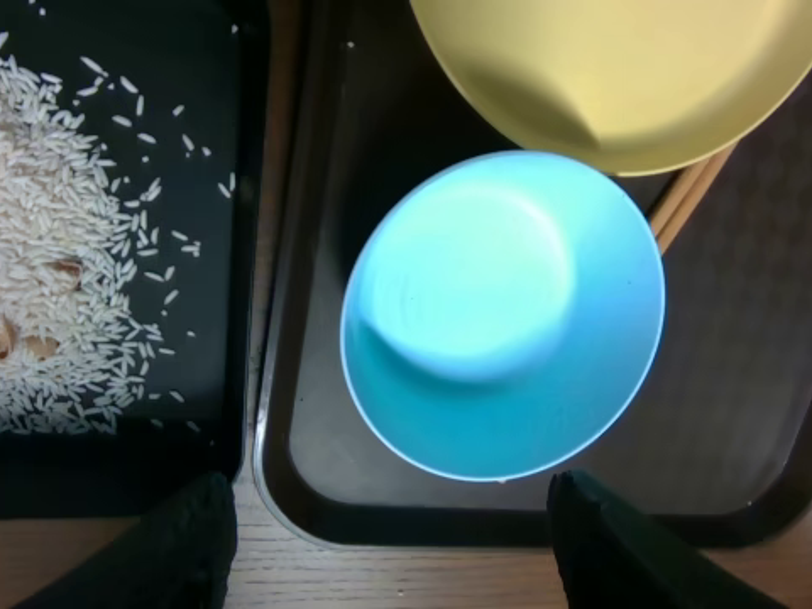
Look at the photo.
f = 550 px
the light blue bowl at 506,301 offset from the jaw tips along pointing direction (meters) = 0.143
the black tray at 792,259 offset left or right of the jaws (meters) = 0.198 to the right
hand lateral shift for the light blue bowl (meters) = 0.052 to the right
the black tray at 792,259 distance along gripper axis (meters) = 0.178
